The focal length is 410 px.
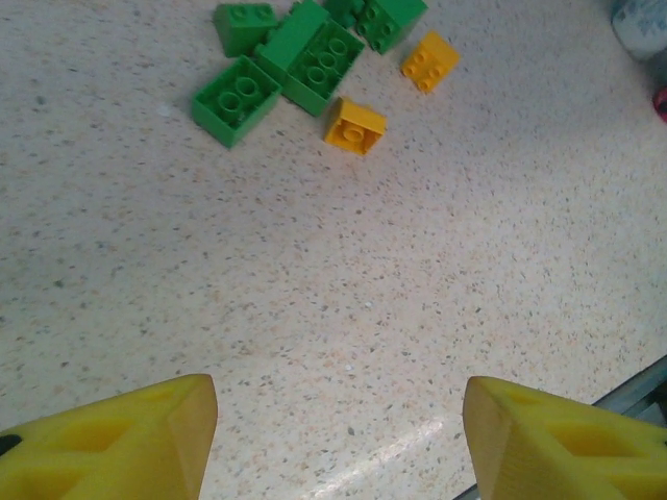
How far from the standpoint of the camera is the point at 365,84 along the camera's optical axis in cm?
30.8

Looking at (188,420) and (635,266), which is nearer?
(188,420)

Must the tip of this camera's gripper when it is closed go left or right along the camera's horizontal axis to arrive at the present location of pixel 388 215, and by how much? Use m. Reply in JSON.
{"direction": "right", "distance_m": 0.037}

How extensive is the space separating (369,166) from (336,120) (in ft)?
0.145

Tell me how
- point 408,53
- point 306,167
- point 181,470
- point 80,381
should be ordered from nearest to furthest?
point 181,470
point 80,381
point 306,167
point 408,53

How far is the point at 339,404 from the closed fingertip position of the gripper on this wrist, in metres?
0.154

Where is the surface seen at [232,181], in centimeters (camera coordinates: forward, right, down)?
(25.0, -6.2, -4.2)

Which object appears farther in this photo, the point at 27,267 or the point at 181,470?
the point at 27,267

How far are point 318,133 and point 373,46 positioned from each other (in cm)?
9.6

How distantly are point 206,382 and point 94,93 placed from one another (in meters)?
0.221

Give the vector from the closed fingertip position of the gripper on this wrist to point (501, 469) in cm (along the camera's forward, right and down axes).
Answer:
(-2.0, 2.9, 0.6)

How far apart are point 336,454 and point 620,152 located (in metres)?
0.394

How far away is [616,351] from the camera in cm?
32.4

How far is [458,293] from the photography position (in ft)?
0.938

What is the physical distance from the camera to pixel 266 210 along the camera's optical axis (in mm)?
253

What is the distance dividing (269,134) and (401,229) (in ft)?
0.362

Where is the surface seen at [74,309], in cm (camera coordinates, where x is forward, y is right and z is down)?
(20.3, -13.1, 3.0)

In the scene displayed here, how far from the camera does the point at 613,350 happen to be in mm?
323

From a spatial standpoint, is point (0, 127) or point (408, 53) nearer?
point (0, 127)

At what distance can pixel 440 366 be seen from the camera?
26.6cm

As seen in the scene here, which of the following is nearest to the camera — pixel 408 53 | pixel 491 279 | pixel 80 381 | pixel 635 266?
pixel 80 381

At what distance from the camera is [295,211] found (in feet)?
0.851

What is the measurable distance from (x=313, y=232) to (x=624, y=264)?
0.948ft

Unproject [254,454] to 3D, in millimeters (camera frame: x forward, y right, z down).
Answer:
(213, -42, 109)

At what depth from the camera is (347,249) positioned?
26.5cm

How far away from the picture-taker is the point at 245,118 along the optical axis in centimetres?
25.4

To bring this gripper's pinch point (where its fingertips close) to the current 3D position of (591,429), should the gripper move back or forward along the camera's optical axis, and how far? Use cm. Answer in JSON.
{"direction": "back", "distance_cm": 2.5}
